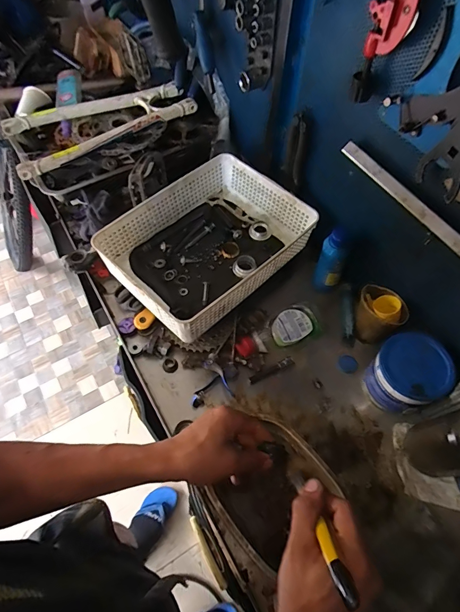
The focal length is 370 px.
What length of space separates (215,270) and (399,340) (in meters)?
0.327

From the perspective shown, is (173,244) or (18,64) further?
(18,64)

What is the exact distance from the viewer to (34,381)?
4.860 ft

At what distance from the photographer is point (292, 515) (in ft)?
1.168

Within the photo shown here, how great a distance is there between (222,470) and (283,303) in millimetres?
378

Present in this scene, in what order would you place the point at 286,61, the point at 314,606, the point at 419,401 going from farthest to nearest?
the point at 286,61 > the point at 419,401 > the point at 314,606

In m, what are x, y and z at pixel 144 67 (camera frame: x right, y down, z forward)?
(-0.188, -0.526, 0.810)

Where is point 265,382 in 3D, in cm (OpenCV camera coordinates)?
(6.0, 13.0, 62.5)

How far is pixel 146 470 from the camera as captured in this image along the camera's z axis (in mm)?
388

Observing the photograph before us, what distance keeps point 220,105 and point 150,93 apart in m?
0.155

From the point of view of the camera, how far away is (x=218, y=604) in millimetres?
1114

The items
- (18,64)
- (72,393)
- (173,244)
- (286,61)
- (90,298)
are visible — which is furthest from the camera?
(72,393)

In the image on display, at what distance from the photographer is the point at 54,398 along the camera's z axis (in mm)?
1441

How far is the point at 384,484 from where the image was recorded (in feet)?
1.812

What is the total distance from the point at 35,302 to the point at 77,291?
0.189 metres

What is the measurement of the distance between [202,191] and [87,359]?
105.3 centimetres

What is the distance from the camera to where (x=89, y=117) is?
79.0 centimetres

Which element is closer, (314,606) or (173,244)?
(314,606)

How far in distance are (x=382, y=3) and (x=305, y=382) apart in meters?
0.506

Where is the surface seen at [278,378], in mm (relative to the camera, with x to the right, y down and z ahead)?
(83, 123, 626)

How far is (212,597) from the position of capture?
112.7 centimetres

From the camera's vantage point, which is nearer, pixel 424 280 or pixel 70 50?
pixel 424 280

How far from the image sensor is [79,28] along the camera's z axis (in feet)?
3.470
